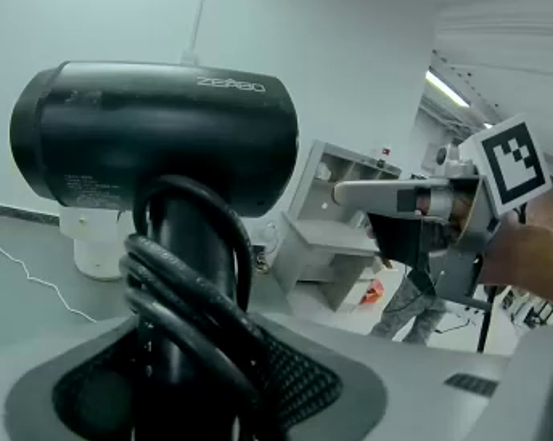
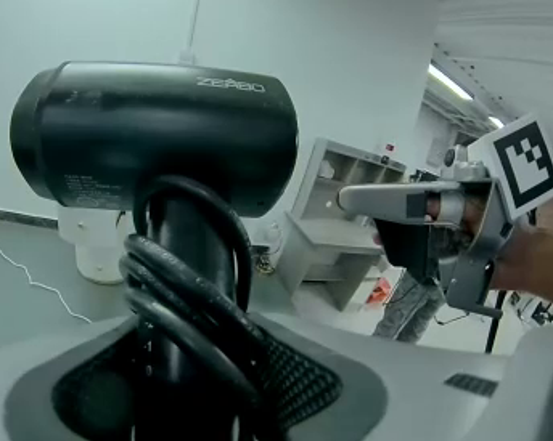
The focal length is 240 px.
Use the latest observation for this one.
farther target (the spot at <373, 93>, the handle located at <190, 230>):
The spot at <373, 93>
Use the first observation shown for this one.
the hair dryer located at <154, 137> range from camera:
93 mm
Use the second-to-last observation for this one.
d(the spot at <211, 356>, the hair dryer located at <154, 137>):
94 mm
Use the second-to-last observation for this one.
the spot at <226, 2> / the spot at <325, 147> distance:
1143 mm
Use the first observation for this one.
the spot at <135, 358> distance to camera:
85 mm
